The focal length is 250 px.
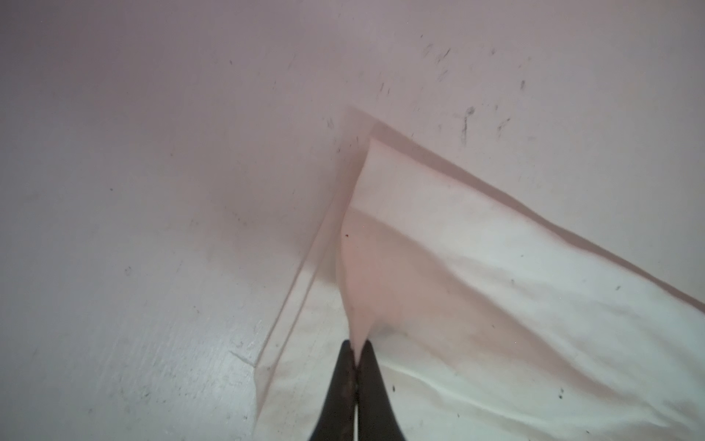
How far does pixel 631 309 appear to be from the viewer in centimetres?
17.7

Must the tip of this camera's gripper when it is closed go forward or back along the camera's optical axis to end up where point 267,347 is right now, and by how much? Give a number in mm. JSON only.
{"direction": "forward", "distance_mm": 45}

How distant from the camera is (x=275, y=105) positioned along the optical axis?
0.140m

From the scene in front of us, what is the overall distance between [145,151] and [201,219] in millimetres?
43

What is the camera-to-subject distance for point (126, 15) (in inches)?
5.02

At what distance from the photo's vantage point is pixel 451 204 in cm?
14.7

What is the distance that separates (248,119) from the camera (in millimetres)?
137

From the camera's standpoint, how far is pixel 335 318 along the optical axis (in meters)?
0.145

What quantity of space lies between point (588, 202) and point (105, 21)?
308 millimetres

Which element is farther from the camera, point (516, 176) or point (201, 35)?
point (516, 176)

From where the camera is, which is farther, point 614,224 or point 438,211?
point 614,224

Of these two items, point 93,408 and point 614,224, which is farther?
point 614,224

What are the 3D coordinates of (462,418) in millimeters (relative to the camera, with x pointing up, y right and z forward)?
(-119, 68, 155)

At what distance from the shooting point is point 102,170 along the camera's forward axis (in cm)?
12.6

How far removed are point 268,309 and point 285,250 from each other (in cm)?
3.2

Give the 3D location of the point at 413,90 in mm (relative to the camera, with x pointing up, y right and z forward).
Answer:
(73, 36, 153)

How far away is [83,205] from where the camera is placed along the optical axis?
125 mm

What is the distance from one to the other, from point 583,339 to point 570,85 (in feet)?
0.541

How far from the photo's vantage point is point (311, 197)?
5.62 inches

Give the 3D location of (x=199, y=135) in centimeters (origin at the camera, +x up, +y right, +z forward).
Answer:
(4.1, -8.4, 13.3)

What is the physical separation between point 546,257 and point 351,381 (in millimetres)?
158

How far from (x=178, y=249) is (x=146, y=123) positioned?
0.064 meters

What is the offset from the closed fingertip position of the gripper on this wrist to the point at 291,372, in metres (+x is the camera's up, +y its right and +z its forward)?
(-0.033, -0.035, 0.047)

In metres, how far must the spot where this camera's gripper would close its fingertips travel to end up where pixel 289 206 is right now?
0.082

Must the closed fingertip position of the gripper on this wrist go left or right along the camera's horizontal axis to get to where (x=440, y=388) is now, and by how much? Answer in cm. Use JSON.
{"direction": "right", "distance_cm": 5.4}
